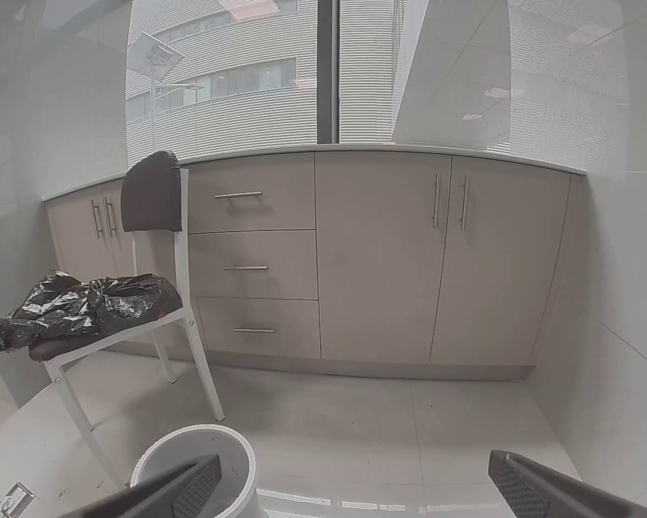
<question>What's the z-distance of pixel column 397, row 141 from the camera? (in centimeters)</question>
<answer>approx. 120.6 centimeters</answer>
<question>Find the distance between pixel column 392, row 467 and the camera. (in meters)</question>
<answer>approx. 0.601 meters</answer>
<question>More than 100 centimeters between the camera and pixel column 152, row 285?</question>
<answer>nope</answer>
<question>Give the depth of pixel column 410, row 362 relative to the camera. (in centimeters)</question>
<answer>approx. 88.7 centimeters</answer>
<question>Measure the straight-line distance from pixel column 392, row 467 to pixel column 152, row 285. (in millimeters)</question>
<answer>approx. 792 millimeters</answer>
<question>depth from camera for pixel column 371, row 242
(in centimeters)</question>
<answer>approx. 81.9 centimeters</answer>
